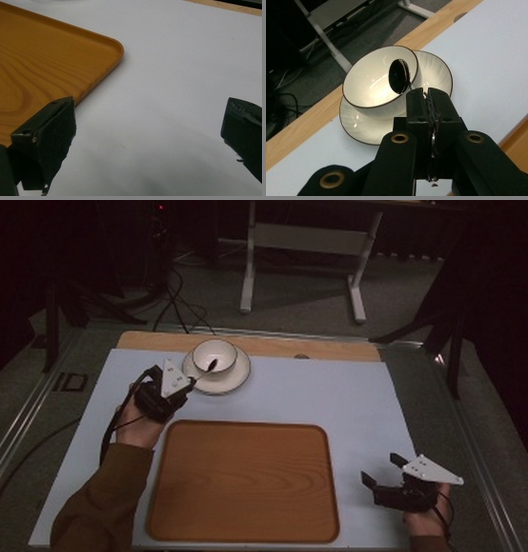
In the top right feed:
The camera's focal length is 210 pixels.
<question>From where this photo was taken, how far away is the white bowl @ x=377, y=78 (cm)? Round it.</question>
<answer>33 cm</answer>
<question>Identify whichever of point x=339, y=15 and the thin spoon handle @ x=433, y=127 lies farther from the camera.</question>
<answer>point x=339, y=15</answer>
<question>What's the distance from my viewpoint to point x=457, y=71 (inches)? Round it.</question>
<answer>13 in</answer>
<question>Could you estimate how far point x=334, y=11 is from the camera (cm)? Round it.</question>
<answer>156 cm</answer>
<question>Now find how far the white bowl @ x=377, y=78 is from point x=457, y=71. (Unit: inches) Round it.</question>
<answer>5 in</answer>
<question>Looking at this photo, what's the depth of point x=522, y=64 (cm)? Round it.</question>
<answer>30 cm</answer>
